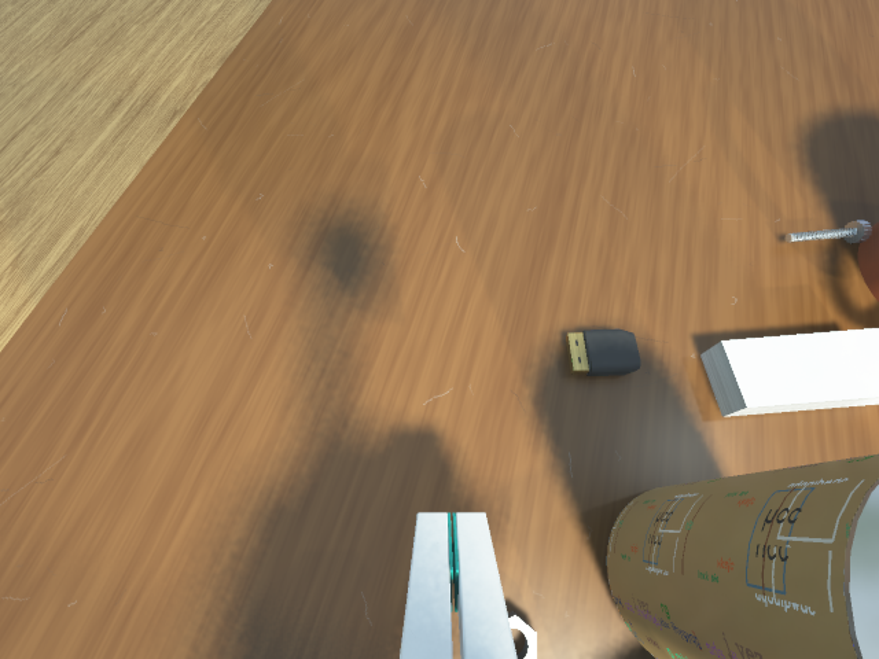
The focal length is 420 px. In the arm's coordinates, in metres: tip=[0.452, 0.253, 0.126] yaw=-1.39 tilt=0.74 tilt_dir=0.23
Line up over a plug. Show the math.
Plug: at (603, 352)
Where the gripper would land if lowered vertically: (452, 527)
Gap right in the picture ≈ 0.073 m
Gap up in the picture ≈ 0.074 m
Picture right, in the arm's axes = (cos(yaw), sin(yaw)) = (cos(-1.39), sin(-1.39)) = (0.180, -0.984)
Picture up, in the arm's axes = (-sin(yaw), cos(yaw)) = (0.984, 0.180)
Move = gap right * picture right + gap up * picture up = 0.073 * (0.180, -0.984) + 0.074 * (0.984, 0.180) = (0.086, -0.059) m
Goal = tip + move = (0.452, 0.253) + (0.086, -0.059) = (0.538, 0.194) m
Distance to move = sqrt(0.086^2 + (-0.059)^2) = 0.104 m
Lined up already (within 0.02 m)? 0.104 >= 0.02, so no
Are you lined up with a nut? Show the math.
Nut: at (529, 636)
Where the gripper would land if lowered vertically: (452, 527)
Gap right in the picture ≈ 0.028 m
Gap up in the picture ≈ -0.037 m
Picture right, in the arm's axes = (cos(yaw), sin(yaw)) = (cos(-1.39), sin(-1.39)) = (0.180, -0.984)
Picture up, in the arm's axes = (-sin(yaw), cos(yaw)) = (0.984, 0.180)
Move = gap right * picture right + gap up * picture up = 0.028 * (0.180, -0.984) + (-0.037) * (0.984, 0.180) = (-0.031, -0.034) m
Goal = tip + move = (0.452, 0.253) + (-0.031, -0.034) = (0.421, 0.219) m
Distance to move = sqrt((-0.031)^2 + (-0.034)^2) = 0.046 m
Lined up (within 0.02 m)? 0.046 >= 0.02, so no
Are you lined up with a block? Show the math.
Block: at (794, 372)
Where the gripper would land if lowered vertically: (452, 527)
Gap right in the picture ≈ 0.150 m
Gap up in the picture ≈ 0.060 m
Picture right, in the arm's axes = (cos(yaw), sin(yaw)) = (cos(-1.39), sin(-1.39)) = (0.180, -0.984)
Picture up, in the arm's axes = (-sin(yaw), cos(yaw)) = (0.984, 0.180)
Move = gap right * picture right + gap up * picture up = 0.150 * (0.180, -0.984) + 0.060 * (0.984, 0.180) = (0.086, -0.137) m
Goal = tip + move = (0.452, 0.253) + (0.086, -0.137) = (0.538, 0.116) m
Distance to move = sqrt(0.086^2 + (-0.137)^2) = 0.162 m
Lined up (within 0.02 m)? 0.162 >= 0.02, so no
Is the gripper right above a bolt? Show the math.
Bolt: at (848, 232)
Where the gripper would land if lowered vertically: (452, 527)
Gap right in the picture ≈ 0.214 m
Gap up in the picture ≈ 0.141 m
Picture right, in the arm's axes = (cos(yaw), sin(yaw)) = (cos(-1.39), sin(-1.39)) = (0.180, -0.984)
Picture up, in the arm's axes = (-sin(yaw), cos(yaw)) = (0.984, 0.180)
Move = gap right * picture right + gap up * picture up = 0.214 * (0.180, -0.984) + 0.141 * (0.984, 0.180) = (0.177, -0.185) m
Goal = tip + move = (0.452, 0.253) + (0.177, -0.185) = (0.629, 0.068) m
Distance to move = sqrt(0.177^2 + (-0.185)^2) = 0.256 m
Lined up (within 0.02 m)? 0.256 >= 0.02, so no
